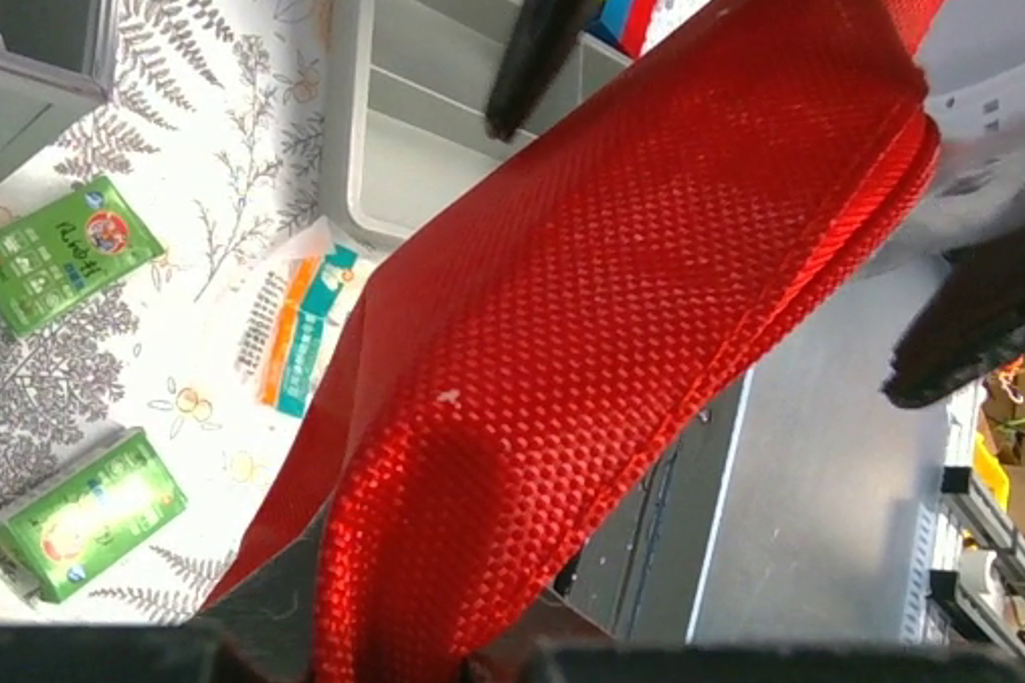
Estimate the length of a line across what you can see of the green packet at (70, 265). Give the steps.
Real size ~ 3.3 cm
Endpoints: (37, 211), (89, 296)
Size in the image = sqrt((89 - 37)**2 + (296 - 211)**2) = 100 px
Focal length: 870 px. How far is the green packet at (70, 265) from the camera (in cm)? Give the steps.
Distance = focal length * real size / size in the image = 870 * 3.3 / 100 = 28.7 cm
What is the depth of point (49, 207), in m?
0.299
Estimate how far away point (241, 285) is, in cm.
36.8
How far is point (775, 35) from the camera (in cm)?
10.5
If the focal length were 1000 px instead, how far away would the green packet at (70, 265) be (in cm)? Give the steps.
Distance = focal length * real size / size in the image = 1000 * 3.3 / 100 = 33.0 cm
